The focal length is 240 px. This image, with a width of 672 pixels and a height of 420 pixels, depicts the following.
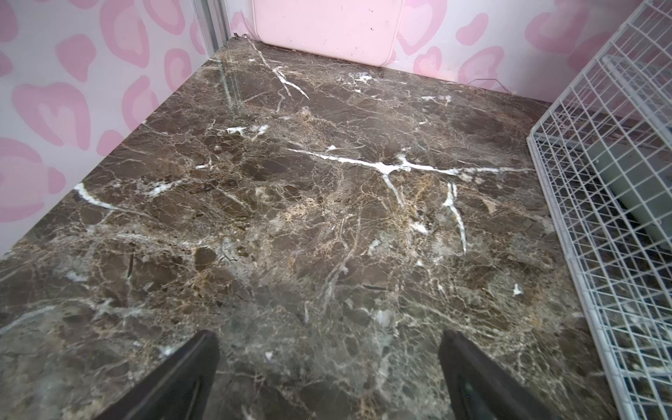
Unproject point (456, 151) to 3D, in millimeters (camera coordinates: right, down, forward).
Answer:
(141, -60, 260)

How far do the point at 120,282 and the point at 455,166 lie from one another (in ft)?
0.985

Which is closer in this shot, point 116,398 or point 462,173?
point 116,398

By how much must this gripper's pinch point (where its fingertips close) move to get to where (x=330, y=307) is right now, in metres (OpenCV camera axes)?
(0.001, 0.012, 0.065)

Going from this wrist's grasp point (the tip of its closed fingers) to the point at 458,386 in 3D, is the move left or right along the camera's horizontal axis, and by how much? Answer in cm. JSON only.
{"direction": "right", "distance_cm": 4.9}

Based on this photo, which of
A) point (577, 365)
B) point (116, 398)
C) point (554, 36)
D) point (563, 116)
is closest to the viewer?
point (116, 398)

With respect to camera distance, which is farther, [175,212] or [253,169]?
[253,169]

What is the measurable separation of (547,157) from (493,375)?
275mm

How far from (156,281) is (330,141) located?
18.9 centimetres

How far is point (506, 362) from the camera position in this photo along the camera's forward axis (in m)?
0.151

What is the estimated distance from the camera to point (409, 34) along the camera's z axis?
0.331 m

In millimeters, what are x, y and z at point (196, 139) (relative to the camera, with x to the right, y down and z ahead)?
(-133, -66, 237)

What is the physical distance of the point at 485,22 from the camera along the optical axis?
309 millimetres

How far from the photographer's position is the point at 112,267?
0.162m

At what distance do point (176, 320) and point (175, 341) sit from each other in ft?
0.037

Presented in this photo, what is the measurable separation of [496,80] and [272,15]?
342 mm

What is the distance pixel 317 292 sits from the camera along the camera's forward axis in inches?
6.50

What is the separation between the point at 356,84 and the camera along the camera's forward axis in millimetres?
319

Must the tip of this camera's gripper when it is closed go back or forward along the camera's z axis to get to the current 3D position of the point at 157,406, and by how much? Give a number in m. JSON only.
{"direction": "back", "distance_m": 0.034}

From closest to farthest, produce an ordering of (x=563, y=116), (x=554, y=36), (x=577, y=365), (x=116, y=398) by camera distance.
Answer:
(x=116, y=398)
(x=577, y=365)
(x=563, y=116)
(x=554, y=36)

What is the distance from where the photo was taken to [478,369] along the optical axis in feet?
0.253

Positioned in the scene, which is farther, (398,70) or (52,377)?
(398,70)

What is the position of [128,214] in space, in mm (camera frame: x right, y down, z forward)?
(-158, 4, 186)

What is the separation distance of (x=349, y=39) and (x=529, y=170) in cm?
27.7

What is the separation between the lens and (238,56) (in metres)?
0.335

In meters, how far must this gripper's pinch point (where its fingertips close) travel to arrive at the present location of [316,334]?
0.061

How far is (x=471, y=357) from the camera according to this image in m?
0.081
